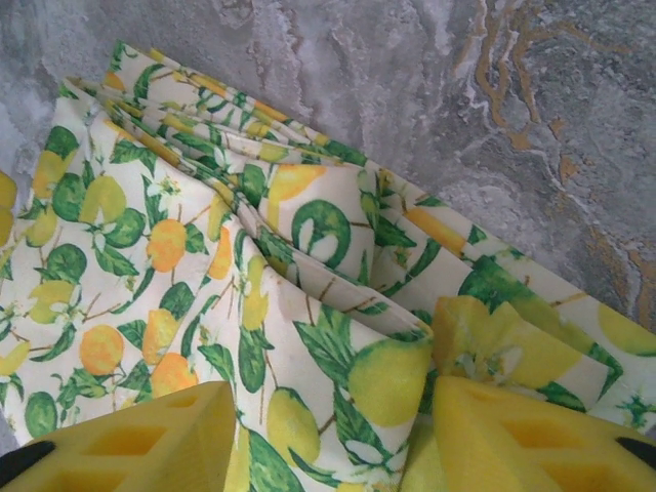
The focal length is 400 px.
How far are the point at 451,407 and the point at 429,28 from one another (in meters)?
0.12

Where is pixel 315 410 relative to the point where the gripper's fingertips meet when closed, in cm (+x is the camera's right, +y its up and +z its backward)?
(-0.4, -0.4, -0.2)

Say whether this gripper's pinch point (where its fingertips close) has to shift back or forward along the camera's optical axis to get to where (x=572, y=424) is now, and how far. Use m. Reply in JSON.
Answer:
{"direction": "back", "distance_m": 0.025}

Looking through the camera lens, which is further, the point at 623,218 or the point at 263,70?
the point at 263,70

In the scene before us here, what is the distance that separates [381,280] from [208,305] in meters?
0.07

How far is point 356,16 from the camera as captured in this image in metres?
0.15

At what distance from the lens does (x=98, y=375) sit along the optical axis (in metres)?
0.16

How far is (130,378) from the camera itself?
15.7 cm

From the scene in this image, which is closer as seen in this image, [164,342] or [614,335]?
[614,335]

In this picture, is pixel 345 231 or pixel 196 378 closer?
pixel 345 231

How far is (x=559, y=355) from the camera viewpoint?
9.6 cm

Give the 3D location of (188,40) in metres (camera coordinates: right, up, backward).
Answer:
(-0.071, 0.103, -0.198)

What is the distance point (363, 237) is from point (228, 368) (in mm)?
66

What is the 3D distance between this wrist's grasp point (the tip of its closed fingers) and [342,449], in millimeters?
12

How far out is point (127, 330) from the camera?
0.538ft

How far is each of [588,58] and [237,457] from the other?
155 millimetres

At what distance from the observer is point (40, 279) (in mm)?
182

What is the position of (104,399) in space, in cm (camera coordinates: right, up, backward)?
(-9.1, -6.2, -16.0)

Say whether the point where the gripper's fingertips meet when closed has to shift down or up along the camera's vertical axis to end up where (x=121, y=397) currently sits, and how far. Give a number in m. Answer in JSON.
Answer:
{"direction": "down", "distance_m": 0.024}

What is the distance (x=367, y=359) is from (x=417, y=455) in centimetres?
3.3

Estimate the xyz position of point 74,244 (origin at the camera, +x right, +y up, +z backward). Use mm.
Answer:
(-115, 1, -180)

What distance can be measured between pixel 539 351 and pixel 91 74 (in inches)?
10.73

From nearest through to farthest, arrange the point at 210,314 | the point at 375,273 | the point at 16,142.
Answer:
1. the point at 375,273
2. the point at 210,314
3. the point at 16,142

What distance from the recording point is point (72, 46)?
0.829ft

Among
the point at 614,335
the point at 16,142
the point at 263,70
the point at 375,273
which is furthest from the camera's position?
the point at 16,142

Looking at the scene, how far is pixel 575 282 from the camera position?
107 mm

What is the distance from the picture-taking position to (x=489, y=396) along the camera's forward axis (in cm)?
8.0
